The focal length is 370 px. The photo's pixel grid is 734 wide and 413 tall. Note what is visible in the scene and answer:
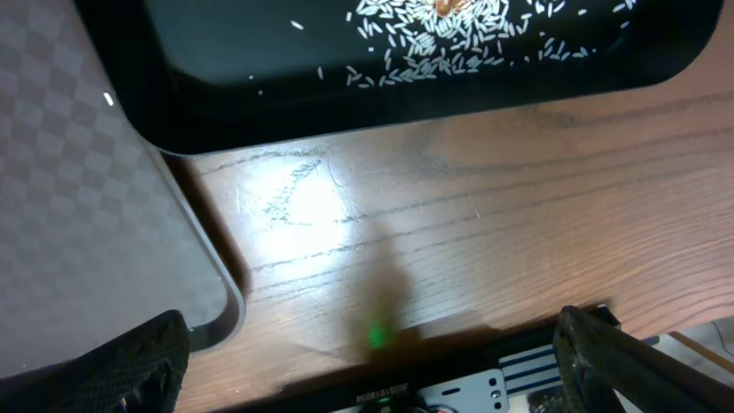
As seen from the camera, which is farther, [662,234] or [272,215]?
[662,234]

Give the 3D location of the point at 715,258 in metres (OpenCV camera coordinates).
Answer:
(0.283, 0.044, 0.297)

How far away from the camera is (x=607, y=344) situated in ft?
0.247

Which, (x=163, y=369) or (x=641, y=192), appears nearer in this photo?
(x=163, y=369)

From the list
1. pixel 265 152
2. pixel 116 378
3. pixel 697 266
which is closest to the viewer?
pixel 116 378

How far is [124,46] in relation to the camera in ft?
0.546

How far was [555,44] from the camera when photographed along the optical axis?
204mm

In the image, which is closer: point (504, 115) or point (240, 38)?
point (240, 38)

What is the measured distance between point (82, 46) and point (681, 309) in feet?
1.556

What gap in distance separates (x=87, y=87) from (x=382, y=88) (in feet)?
0.511

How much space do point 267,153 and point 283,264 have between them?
8.2cm

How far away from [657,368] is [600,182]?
22.4 cm

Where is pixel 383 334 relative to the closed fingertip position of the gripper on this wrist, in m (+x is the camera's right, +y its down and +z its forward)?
(0.016, 0.071, 0.208)

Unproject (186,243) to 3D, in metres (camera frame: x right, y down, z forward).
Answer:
(-0.117, 0.026, 0.244)

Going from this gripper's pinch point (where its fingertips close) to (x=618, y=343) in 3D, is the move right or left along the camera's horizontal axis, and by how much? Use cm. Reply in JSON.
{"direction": "right", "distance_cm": 5.1}

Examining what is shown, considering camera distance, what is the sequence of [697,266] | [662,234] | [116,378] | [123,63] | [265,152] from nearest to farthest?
[116,378]
[123,63]
[265,152]
[662,234]
[697,266]

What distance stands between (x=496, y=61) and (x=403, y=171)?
82mm

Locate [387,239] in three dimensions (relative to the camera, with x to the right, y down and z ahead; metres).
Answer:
(0.016, 0.024, 0.259)

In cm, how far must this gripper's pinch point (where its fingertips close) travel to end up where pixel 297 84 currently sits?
15.1

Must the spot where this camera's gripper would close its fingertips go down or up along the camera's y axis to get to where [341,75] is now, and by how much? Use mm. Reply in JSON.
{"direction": "up", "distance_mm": 105}

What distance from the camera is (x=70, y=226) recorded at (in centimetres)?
23.0

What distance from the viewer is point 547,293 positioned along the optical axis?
0.298 m

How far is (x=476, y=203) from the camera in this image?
0.252 meters

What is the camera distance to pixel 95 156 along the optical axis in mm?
211

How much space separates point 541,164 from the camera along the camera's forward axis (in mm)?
242

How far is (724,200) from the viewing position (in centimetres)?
27.0

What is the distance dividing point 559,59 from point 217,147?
0.624ft
